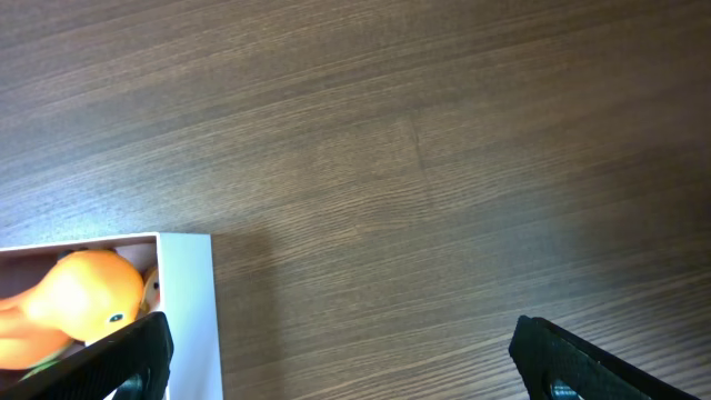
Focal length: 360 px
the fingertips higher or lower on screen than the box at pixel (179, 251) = lower
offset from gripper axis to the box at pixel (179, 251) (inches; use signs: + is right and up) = [-5, -3]
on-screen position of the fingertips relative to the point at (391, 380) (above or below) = above
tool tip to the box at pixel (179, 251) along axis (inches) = 6
